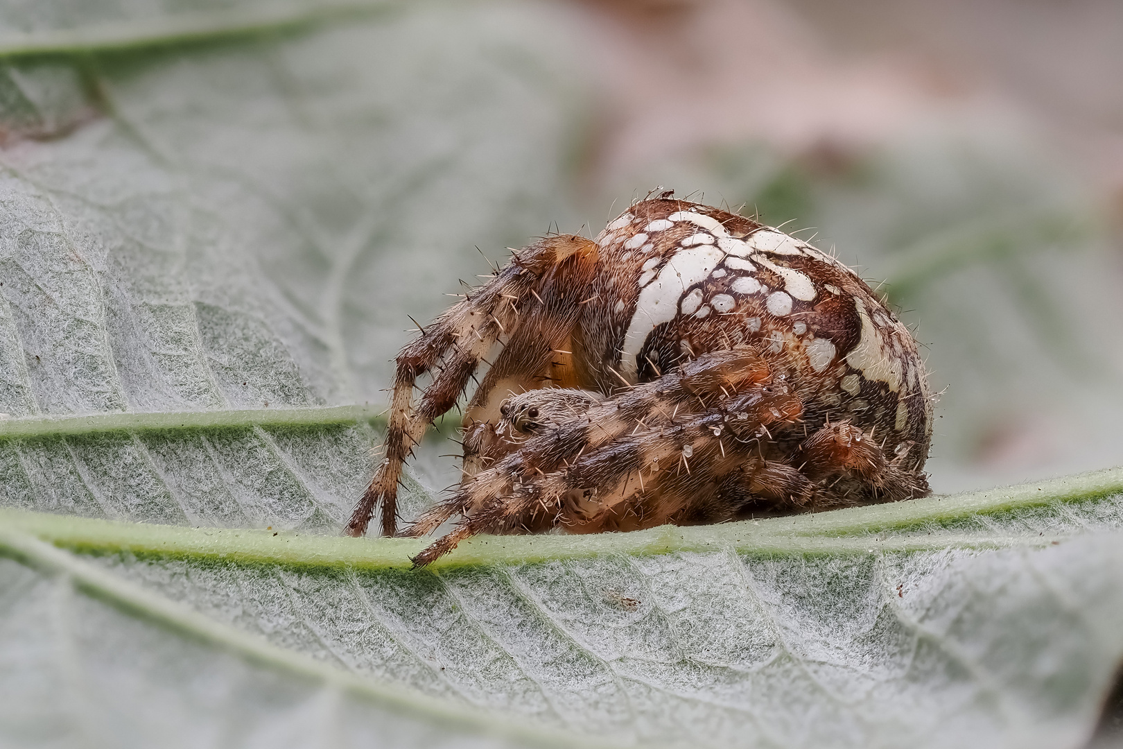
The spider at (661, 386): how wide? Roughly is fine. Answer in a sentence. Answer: The real-world width of the spider at (661, 386) is close to 1 cm.
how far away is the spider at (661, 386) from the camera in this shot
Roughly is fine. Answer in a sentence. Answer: The spider at (661, 386) lies at roughly 4 cm from the camera.
